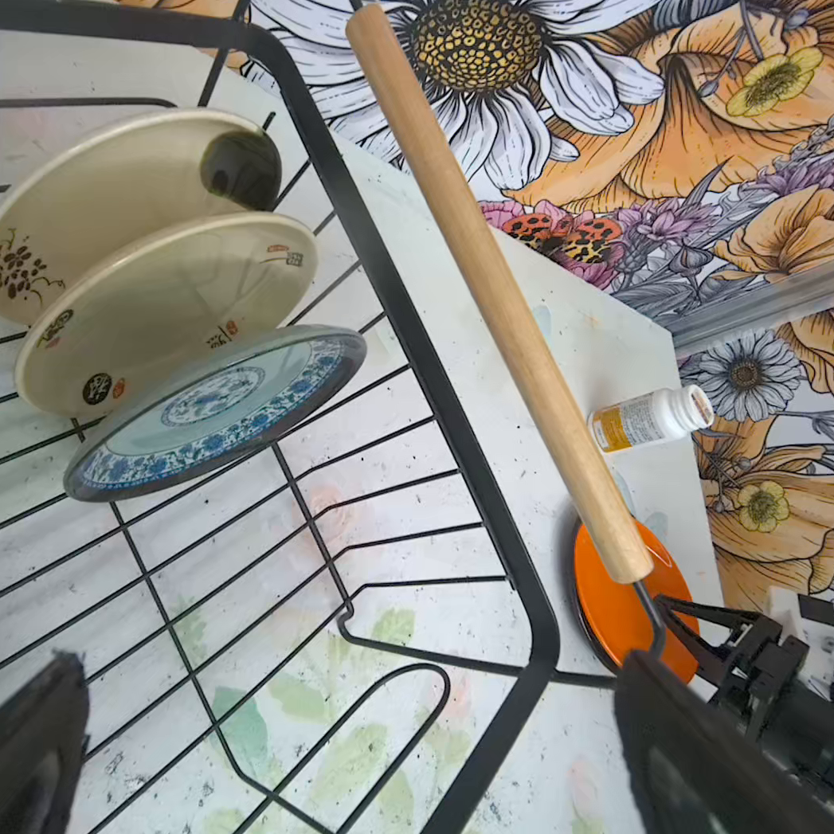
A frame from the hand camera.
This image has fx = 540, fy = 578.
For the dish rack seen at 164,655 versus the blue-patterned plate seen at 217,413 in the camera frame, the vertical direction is down.
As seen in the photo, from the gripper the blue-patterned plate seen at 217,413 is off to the left.
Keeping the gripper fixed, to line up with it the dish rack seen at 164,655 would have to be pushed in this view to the right.
